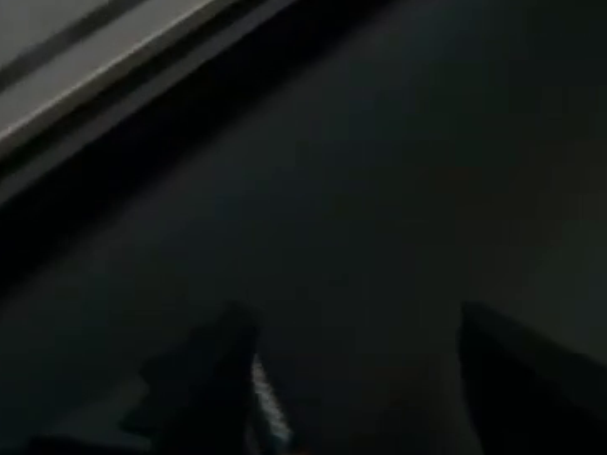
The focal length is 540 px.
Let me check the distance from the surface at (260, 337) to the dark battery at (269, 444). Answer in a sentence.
They're about 2.8 centimeters apart.
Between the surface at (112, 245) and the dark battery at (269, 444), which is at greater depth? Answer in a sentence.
It's the surface at (112, 245).
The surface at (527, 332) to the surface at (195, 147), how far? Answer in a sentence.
I get 11.2 centimeters.
